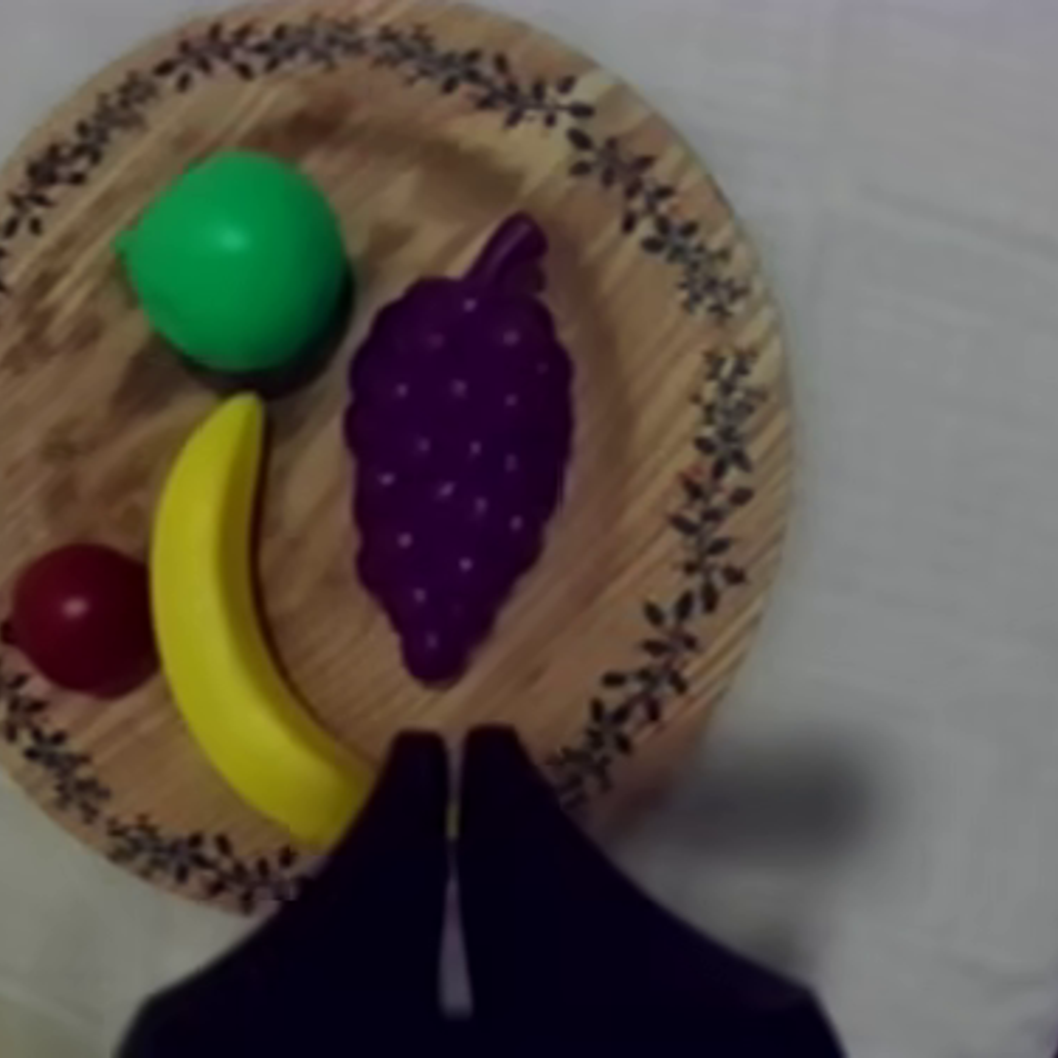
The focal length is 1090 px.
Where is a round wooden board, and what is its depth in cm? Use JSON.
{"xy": [634, 257], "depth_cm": 33.6}
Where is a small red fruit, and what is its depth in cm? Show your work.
Pixel: (80, 617)
Edge pixels: (81, 544), (81, 693)
Size in the image = 693 − 544 = 149 px
Physical size ≈ 5.0 cm
Distance = focal length × physical size / size in the image = 1090 × 5.0 / 149 = 36.6 cm
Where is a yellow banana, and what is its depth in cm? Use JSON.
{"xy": [218, 628], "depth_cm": 33.3}
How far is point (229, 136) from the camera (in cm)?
36.9
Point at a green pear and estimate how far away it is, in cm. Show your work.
Pixel: (232, 263)
Edge pixels: (168, 341), (319, 190)
Size in the image = √((319 − 168)² + (341 − 190)²) = 214 px
Physical size ≈ 6.5 cm
Distance = focal length × physical size / size in the image = 1090 × 6.5 / 214 = 33.1 cm
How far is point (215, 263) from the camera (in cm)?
30.9
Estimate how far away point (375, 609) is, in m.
0.36
